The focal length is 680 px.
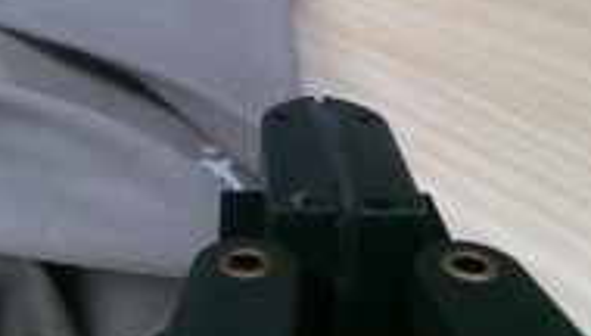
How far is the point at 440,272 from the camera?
0.247 feet

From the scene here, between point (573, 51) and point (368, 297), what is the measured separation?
156 mm

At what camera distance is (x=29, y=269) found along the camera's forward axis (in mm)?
163

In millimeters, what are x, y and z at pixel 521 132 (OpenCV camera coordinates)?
(63, -11, 195)

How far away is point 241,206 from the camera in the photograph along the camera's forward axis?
9.5 cm

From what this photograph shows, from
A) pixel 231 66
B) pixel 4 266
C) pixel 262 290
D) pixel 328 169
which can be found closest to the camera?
pixel 262 290

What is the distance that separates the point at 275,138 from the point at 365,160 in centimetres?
1.6

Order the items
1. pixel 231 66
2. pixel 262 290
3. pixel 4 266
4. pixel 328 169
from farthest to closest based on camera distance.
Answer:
pixel 231 66 → pixel 4 266 → pixel 328 169 → pixel 262 290

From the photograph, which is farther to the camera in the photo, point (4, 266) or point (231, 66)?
point (231, 66)

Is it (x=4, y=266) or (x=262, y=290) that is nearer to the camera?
(x=262, y=290)

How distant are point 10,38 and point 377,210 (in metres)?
0.164

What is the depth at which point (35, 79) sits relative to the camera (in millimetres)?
197

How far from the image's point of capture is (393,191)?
3.38 inches

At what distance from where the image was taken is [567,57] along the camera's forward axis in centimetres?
20.8

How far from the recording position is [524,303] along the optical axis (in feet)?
0.230

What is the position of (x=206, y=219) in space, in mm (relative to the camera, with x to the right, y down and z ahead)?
(-21, 12, 162)

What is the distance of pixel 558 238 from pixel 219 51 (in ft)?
0.349

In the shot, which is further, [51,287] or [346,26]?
[346,26]

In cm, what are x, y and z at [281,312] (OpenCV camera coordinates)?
(-0.2, 1.4, 6.8)

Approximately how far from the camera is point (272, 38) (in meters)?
0.202

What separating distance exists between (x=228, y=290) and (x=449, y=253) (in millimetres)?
25

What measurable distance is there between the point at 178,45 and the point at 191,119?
0.091ft

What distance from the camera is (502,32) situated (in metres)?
0.212
